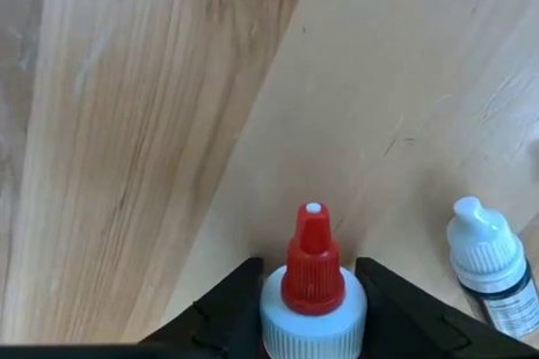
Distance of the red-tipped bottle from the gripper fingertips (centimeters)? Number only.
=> 2.6
